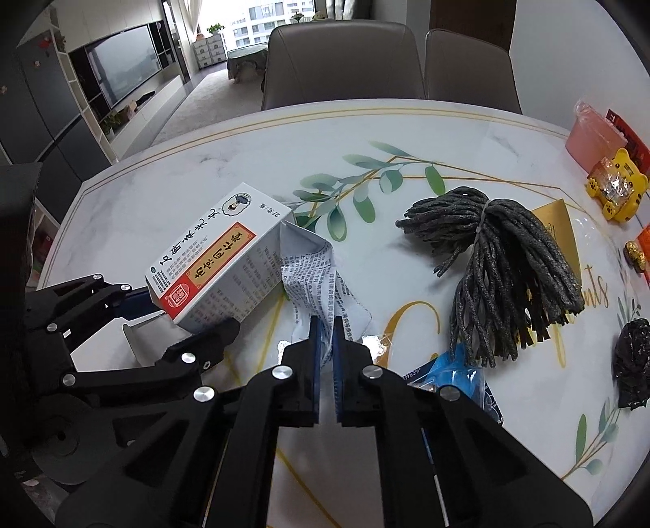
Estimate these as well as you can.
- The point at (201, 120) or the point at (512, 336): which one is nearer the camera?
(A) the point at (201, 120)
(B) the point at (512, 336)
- (B)
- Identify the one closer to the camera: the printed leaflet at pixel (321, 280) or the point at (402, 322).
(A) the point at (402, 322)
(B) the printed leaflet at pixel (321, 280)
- (B)
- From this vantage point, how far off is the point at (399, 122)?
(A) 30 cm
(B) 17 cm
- (A)
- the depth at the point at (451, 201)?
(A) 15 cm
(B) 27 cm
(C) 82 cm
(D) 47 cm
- (A)
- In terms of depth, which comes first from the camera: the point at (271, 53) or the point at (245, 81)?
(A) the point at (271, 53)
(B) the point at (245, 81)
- (A)
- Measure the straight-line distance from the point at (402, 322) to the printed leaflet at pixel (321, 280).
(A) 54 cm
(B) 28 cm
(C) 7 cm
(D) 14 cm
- (C)
